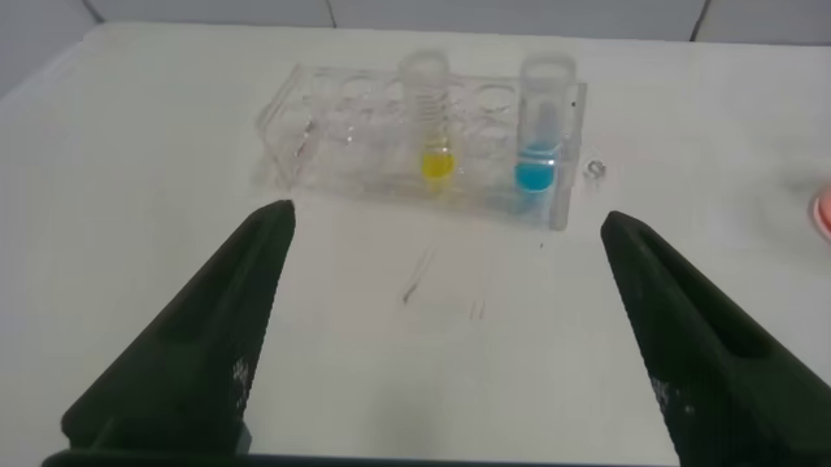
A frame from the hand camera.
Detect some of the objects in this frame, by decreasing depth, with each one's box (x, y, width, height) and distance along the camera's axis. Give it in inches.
- tube with yellow liquid: [399, 49, 55, 133]; 12.0 in
- tube with blue liquid: [514, 53, 61, 139]; 11.7 in
- red round object: [814, 187, 17, 53]; 11.5 in

